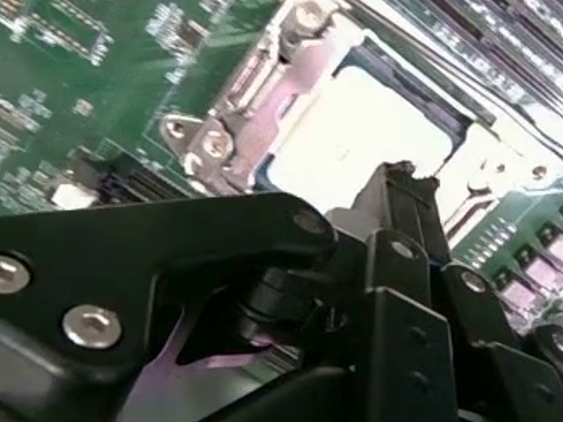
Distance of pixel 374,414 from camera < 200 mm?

Yes.

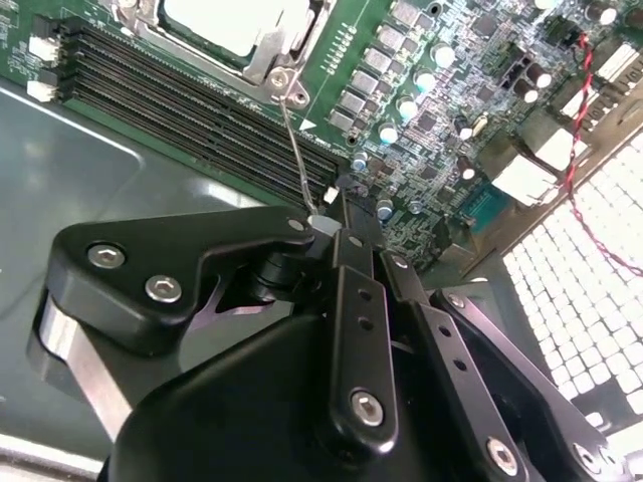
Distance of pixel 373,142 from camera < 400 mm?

Yes.

